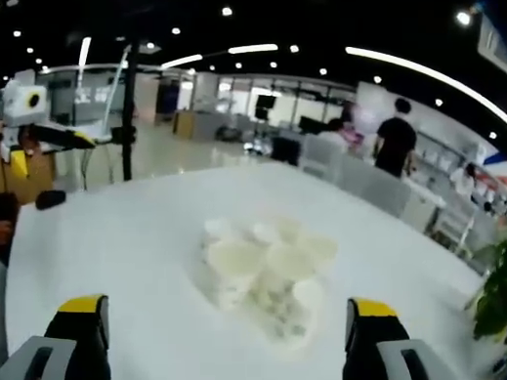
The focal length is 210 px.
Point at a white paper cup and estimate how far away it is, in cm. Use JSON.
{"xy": [235, 261], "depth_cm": 26.2}
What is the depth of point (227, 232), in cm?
30.8
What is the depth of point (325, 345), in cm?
22.2
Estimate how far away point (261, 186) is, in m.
0.739
